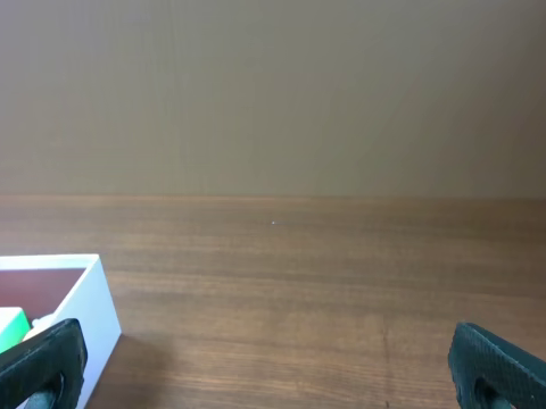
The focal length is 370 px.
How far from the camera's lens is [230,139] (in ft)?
1.980

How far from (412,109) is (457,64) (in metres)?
0.083

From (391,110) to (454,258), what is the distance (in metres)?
0.236

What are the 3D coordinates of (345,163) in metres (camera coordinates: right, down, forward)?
(0.117, -0.068, 0.601)

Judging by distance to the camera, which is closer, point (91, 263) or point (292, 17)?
point (91, 263)

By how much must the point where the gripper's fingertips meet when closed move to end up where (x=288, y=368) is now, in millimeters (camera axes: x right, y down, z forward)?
(14, 106, 221)

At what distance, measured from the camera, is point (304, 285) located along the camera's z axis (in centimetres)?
41.8

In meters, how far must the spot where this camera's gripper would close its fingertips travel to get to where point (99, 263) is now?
0.270

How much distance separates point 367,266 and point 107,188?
484 mm

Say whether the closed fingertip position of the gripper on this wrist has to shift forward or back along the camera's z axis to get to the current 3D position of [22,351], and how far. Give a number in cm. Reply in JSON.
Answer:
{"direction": "back", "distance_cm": 2.2}

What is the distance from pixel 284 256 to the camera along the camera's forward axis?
0.473 metres

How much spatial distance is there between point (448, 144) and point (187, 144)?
41.8 centimetres

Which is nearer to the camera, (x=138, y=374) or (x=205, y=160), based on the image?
(x=138, y=374)

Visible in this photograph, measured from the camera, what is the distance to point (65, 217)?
60.0cm

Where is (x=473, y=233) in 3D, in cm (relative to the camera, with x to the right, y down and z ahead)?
(27.6, 4.0, 50.6)

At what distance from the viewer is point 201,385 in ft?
0.991

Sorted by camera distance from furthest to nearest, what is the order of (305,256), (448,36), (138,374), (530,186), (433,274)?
1. (530,186)
2. (448,36)
3. (305,256)
4. (433,274)
5. (138,374)

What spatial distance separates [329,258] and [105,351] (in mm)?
269

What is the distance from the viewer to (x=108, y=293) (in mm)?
332

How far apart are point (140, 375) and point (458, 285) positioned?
338 mm

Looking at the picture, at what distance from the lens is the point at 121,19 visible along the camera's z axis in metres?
0.538

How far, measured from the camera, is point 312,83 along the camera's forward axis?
551 millimetres

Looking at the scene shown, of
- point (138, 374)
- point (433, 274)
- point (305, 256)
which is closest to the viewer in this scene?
point (138, 374)

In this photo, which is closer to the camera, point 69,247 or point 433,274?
point 433,274

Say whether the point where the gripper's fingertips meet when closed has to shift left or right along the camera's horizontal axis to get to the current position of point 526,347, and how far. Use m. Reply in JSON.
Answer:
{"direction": "right", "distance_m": 0.226}

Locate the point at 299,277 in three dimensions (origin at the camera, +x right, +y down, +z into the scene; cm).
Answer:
(3.1, 8.5, 43.2)

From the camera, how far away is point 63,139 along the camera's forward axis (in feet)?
2.089
